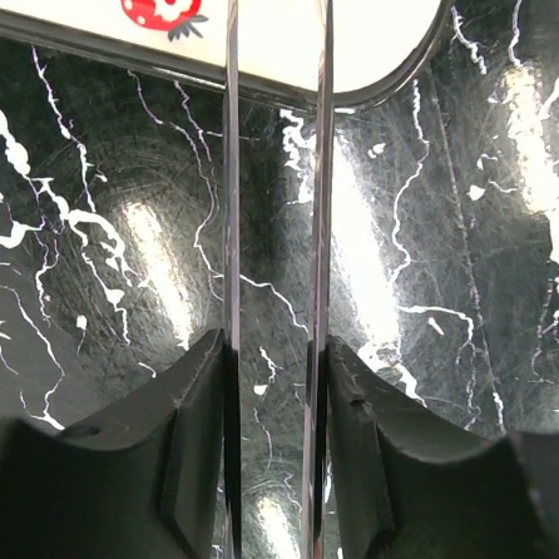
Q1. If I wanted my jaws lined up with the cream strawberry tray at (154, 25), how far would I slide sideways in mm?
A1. About 48 millimetres to the left, I think.

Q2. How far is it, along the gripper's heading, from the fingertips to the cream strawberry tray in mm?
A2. Approx. 111 millimetres.

